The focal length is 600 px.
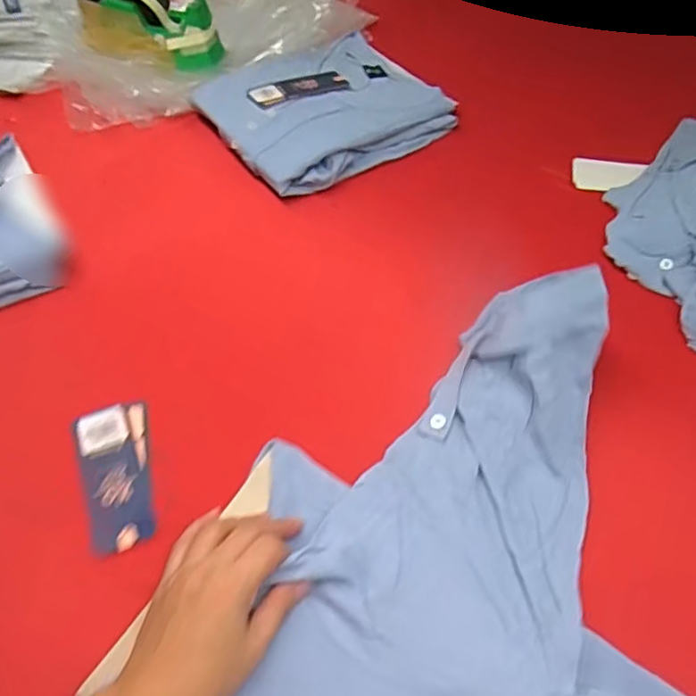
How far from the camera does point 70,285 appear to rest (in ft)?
1.857

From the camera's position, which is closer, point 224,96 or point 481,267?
point 481,267

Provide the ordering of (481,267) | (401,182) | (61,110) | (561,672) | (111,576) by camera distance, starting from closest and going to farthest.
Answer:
1. (561,672)
2. (111,576)
3. (481,267)
4. (401,182)
5. (61,110)

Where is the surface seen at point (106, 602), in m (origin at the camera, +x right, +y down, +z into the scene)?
(-0.164, 0.173, 0.405)

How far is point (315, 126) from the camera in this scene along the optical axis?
2.215 feet

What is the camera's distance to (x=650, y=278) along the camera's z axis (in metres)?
0.559

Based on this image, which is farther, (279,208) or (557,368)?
(279,208)

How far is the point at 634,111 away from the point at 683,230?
0.988 feet

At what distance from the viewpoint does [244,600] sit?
0.355 m

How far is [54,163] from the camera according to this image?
679 millimetres

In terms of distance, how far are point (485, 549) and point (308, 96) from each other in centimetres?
54.7

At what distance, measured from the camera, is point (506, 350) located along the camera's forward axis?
1.527ft

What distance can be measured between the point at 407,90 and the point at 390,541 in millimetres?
552

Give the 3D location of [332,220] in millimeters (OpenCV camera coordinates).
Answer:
(-17, -135, 633)

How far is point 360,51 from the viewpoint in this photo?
789 mm

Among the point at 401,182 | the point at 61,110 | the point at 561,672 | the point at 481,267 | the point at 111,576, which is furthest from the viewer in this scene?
the point at 61,110

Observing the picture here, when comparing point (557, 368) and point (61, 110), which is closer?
point (557, 368)

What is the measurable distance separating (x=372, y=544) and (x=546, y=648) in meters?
0.123

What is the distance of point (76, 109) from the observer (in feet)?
2.397

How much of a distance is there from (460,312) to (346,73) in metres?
0.383

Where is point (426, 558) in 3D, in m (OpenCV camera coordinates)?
(0.054, 0.143, 0.406)

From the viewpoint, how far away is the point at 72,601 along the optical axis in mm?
412

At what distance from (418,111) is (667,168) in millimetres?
279
